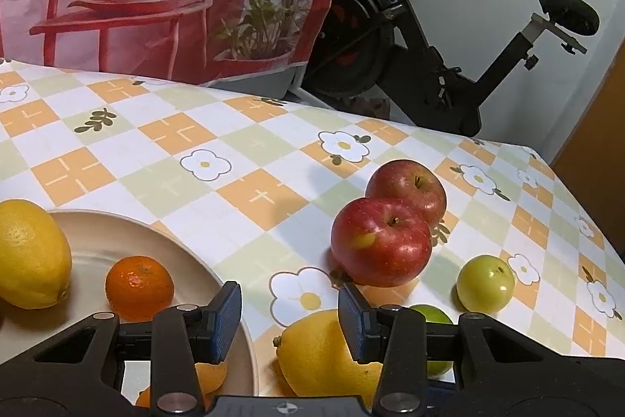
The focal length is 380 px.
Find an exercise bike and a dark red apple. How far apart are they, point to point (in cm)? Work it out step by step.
Exercise bike: pixel (356, 56), depth ≈ 128.7 cm
Dark red apple: pixel (381, 237), depth ≈ 22.6 cm
Gap in the image plane ≈ 57.7 cm
Depth gap = 128.7 − 22.6 = 106.1 cm
Distance = √(gap in the image plane² + depth gap²) = √(57.7² + 106.1²) = 120.8 cm
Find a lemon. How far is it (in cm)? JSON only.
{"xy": [21, 248], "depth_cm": 15.2}
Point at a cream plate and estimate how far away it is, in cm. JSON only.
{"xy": [99, 239], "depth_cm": 21.2}
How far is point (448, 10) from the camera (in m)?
1.23
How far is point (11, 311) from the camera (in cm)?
16.9
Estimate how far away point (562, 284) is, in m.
0.32
